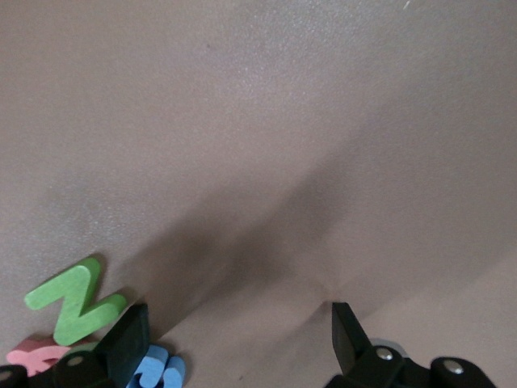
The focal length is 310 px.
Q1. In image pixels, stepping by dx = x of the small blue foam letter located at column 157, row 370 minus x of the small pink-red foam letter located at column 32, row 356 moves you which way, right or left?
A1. right

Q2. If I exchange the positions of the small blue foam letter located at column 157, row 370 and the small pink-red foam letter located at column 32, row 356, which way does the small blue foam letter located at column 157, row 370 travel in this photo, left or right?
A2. left

